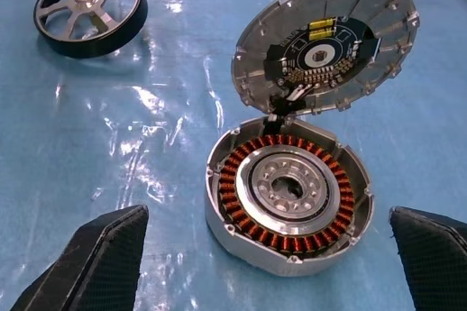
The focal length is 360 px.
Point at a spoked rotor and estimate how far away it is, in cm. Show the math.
Location: (88, 8)
Edge pixels: (33, 13), (146, 13)
Size in the image = 146 - 33 = 113 px
True size: about 8.3 cm
Depth = focal length * true size / size in the image = 360 * 8.3 / 113 = 26.4 cm
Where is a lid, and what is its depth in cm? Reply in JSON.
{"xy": [329, 44], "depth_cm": 16.5}
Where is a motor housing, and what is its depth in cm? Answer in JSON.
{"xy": [288, 198], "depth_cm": 19.2}
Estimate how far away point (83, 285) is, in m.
0.064
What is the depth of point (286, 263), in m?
0.178
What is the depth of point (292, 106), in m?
0.201
